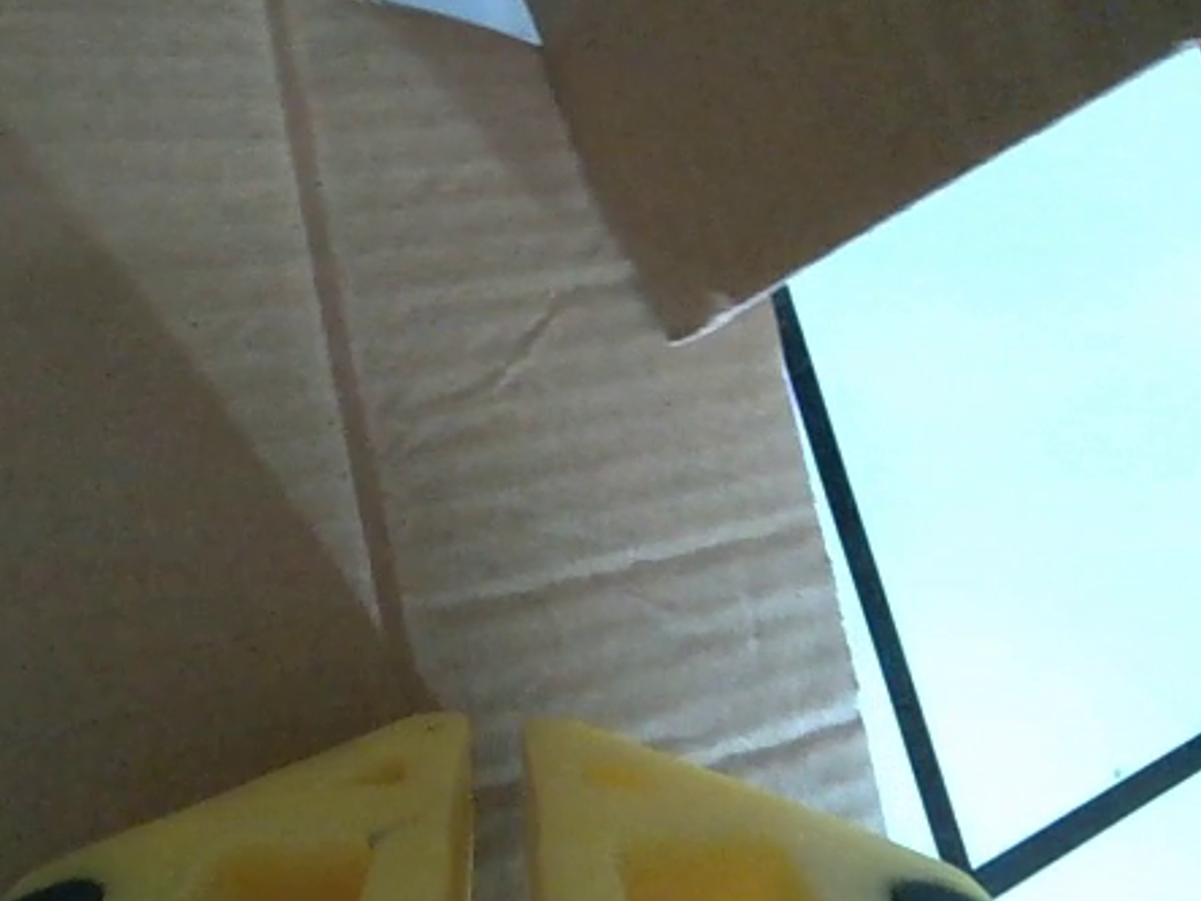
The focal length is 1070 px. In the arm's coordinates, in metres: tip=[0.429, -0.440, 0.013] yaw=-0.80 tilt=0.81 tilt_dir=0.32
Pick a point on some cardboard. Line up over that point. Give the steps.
Cardboard: pixel (150, 388)
Where the gripper would land: (468, 764)
Offset right in the picture ≈ -0.031 m
Offset up in the picture ≈ 0.033 m
Picture right, in the arm's axes = (cos(yaw), sin(yaw)) = (cos(-0.80), sin(-0.80)) = (0.697, -0.717)
Picture up, in the arm's axes = (-sin(yaw), cos(yaw)) = (0.717, 0.697)
Move = offset right × picture right + offset up × picture up = -0.031 × (0.697, -0.717) + 0.033 × (0.717, 0.697) = (0.002, 0.045) m
Goal = tip + move = (0.429, -0.440) + (0.002, 0.045) = (0.431, -0.395) m
Length of the move = √(0.002² + 0.045²) = 0.045 m
Already lined up (within 0.02 m)? 0.045 ≥ 0.02, so no
